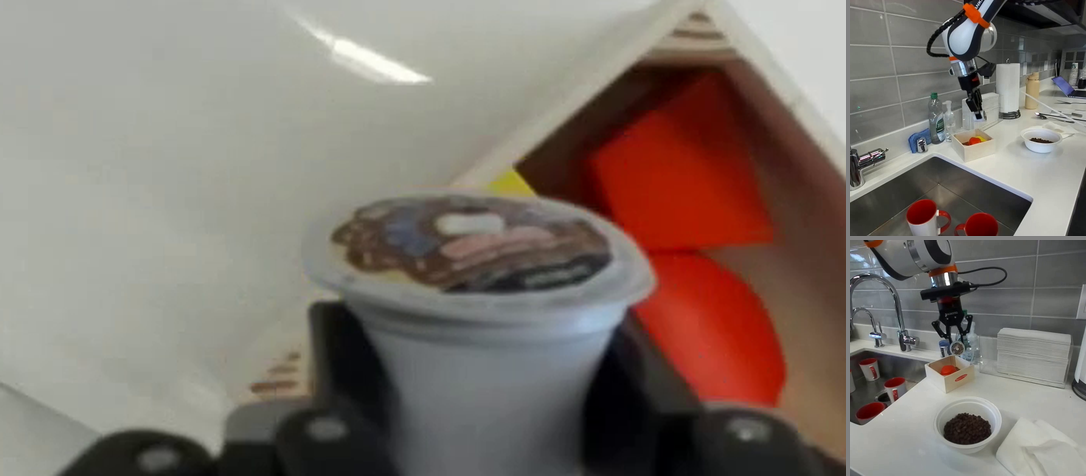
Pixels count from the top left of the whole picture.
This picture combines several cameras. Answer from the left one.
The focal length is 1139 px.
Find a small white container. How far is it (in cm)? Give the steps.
Position in the image: (502, 431)
Opposite edges: (391, 415), (645, 298)
Span in pixels = sqrt((645 - 391)**2 + (415 - 298)**2) = 280 px
True span ~ 3.6 cm
Depth = focal length * true span / span in pixels = 1139 * 3.6 / 280 = 14.6 cm
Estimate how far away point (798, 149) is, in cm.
24.7
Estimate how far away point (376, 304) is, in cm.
14.6
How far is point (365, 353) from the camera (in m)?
0.150
